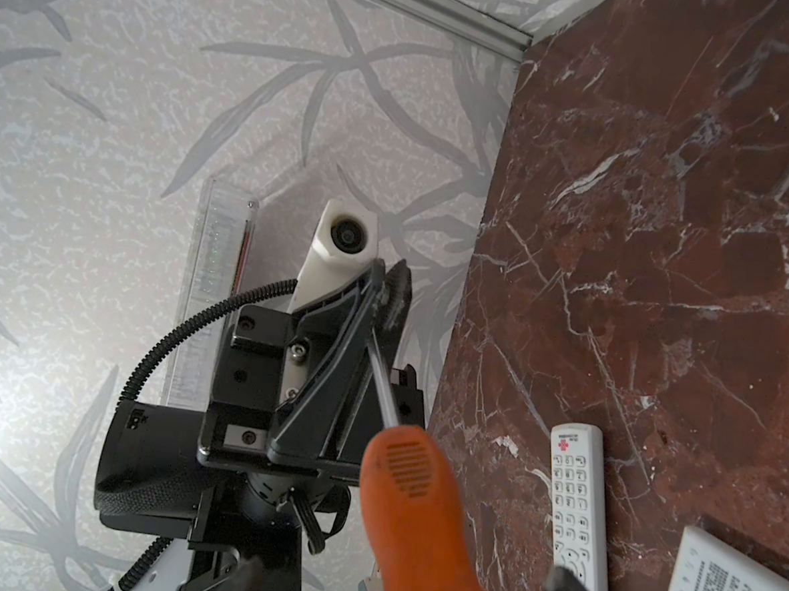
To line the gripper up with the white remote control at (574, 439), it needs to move 157 mm to the right.
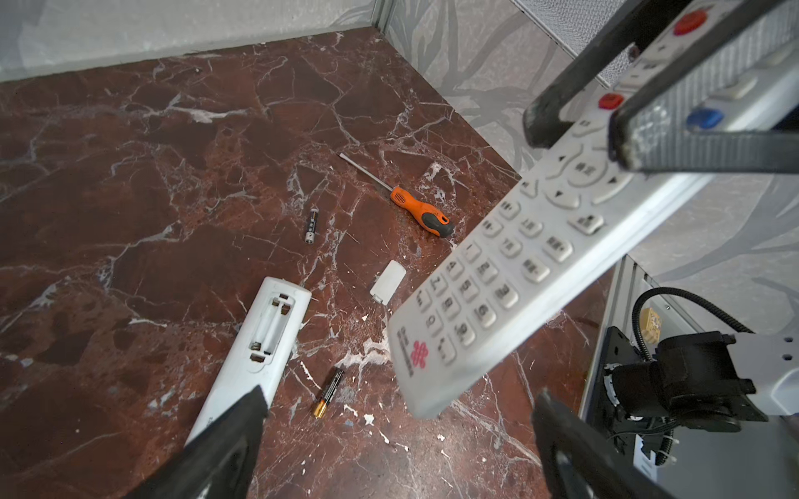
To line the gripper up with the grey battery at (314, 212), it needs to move 98 mm to the left.
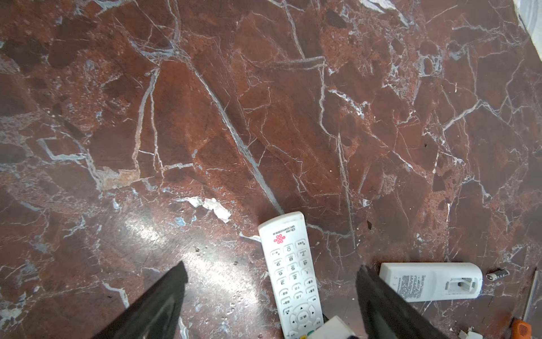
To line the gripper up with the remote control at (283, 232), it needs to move 16 mm to the right.
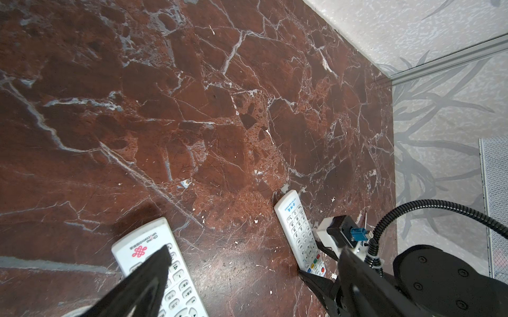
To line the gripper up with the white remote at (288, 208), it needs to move 61 mm to the right.
